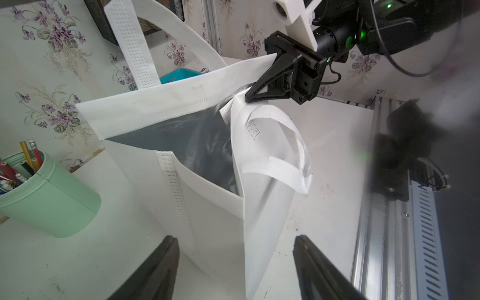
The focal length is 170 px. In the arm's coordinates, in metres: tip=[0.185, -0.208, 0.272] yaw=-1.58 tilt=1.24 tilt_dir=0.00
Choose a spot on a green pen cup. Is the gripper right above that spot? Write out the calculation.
Green pen cup: at (54, 203)
Spot straight below the gripper: (241, 295)
Error right in the image ≈ -0.351 m
Error up in the image ≈ 0.121 m
Image right, in the arm's axes = (cos(yaw), sin(yaw)) = (cos(-1.58), sin(-1.58)) = (-0.009, -1.000)
Image up, in the arm's axes = (-sin(yaw), cos(yaw)) = (1.000, -0.009)
Move = error right × image right + error up × image up = -0.351 × (-0.009, -1.000) + 0.121 × (1.000, -0.009) = (0.124, 0.350) m
Target = tip + move = (0.185, -0.208) + (0.124, 0.350) = (0.309, 0.142) m
Distance to move = √(0.124² + 0.350²) = 0.371 m
Lined up (within 0.02 m)? 0.371 ≥ 0.02, so no
